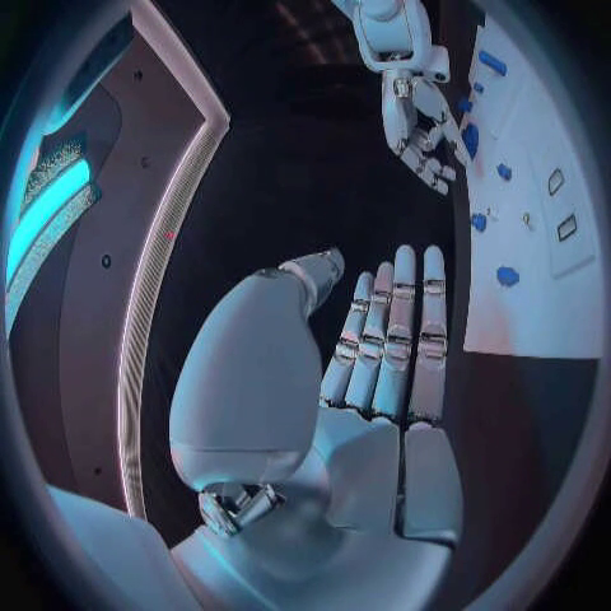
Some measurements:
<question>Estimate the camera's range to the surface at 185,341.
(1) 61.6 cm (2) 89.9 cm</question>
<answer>(2) 89.9 cm</answer>
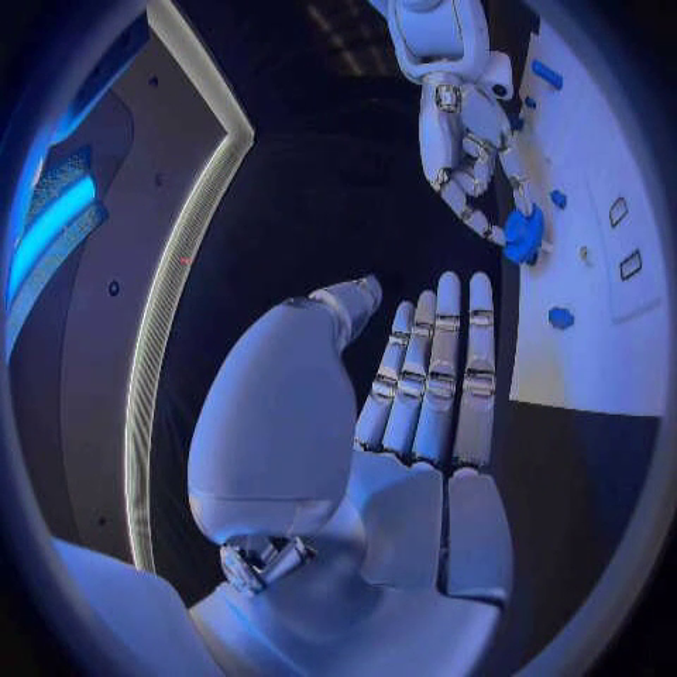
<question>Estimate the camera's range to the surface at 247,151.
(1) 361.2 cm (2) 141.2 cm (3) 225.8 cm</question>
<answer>(2) 141.2 cm</answer>
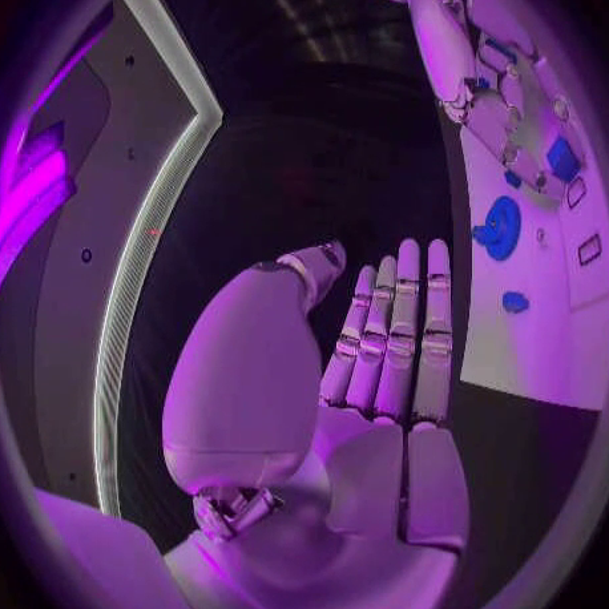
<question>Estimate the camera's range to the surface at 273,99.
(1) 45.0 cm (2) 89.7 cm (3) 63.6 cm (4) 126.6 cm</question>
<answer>(4) 126.6 cm</answer>
